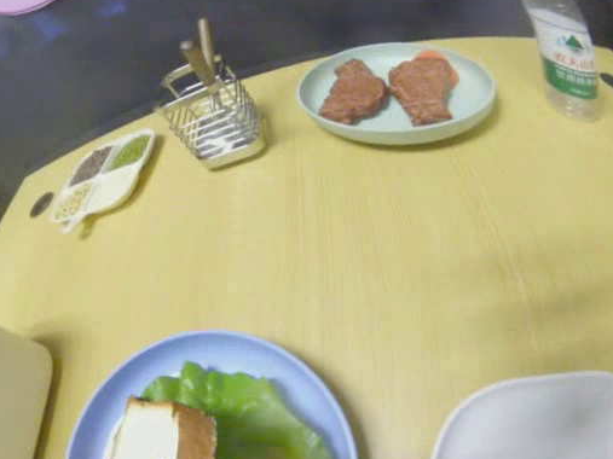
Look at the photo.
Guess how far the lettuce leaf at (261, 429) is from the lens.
about 19.2 cm
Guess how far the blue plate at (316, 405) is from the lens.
about 20.8 cm
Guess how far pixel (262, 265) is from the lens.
about 31.6 cm
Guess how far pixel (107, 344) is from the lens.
about 30.3 cm
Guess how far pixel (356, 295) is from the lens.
about 27.3 cm
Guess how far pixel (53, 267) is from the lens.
about 41.4 cm
